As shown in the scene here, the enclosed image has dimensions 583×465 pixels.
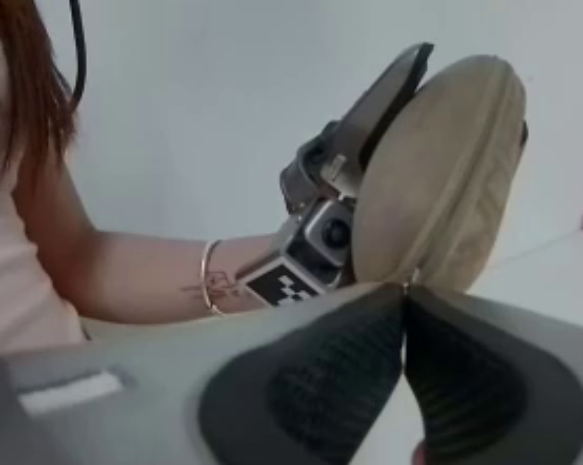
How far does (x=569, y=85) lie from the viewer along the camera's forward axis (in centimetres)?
38.4

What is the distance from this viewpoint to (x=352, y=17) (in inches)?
16.66

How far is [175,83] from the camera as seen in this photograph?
50.5 centimetres

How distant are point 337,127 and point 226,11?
1.342 feet

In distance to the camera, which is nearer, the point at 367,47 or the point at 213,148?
the point at 367,47

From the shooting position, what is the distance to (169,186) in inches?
22.19

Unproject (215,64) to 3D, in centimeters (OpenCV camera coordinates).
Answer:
(-13.7, -25.8, 48.4)

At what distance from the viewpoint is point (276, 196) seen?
534mm

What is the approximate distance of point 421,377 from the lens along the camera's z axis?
0.359 feet

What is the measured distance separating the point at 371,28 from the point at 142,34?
39.6 centimetres

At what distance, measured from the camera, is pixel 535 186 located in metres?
0.459

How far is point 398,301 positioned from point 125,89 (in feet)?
1.934

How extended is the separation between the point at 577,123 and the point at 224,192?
65.6 centimetres

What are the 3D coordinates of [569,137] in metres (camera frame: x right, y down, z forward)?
(0.500, -0.144, 0.417)

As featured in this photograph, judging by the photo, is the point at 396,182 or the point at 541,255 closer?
the point at 396,182

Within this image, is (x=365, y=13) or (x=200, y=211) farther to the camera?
(x=200, y=211)

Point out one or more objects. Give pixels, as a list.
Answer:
- case (447, 148)

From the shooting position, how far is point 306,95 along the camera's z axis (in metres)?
0.475
